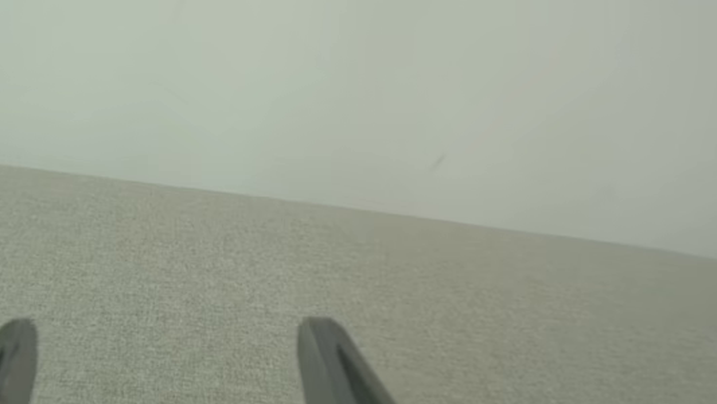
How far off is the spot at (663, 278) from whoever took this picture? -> 50.4 cm
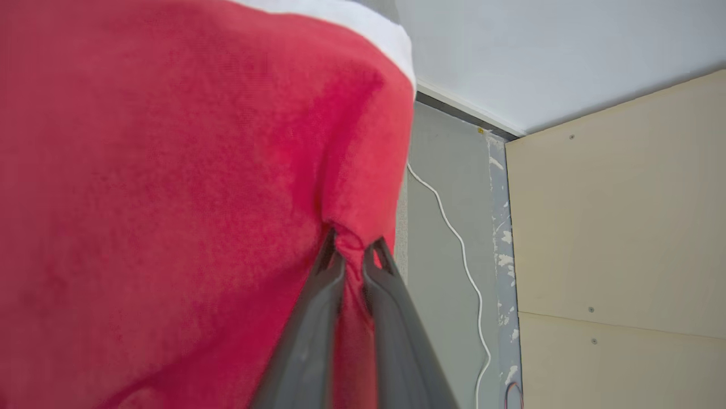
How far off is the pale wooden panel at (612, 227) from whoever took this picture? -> 62.9 cm
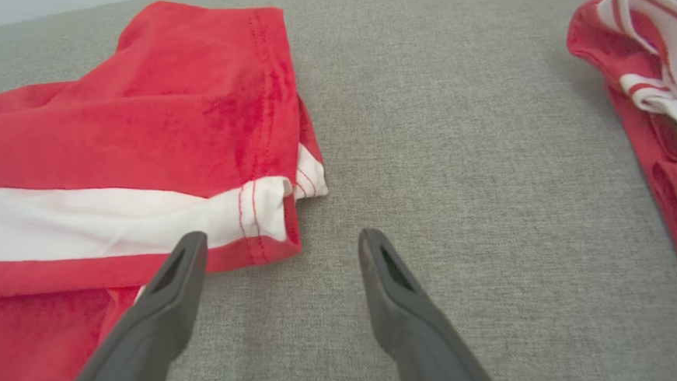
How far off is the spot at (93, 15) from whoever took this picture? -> 34.9 cm
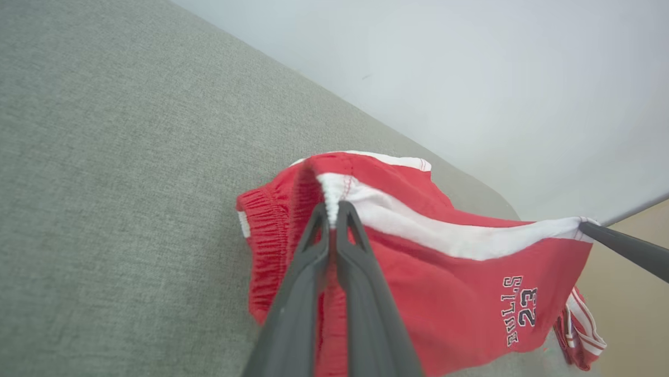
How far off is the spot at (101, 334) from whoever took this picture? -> 11.1 cm
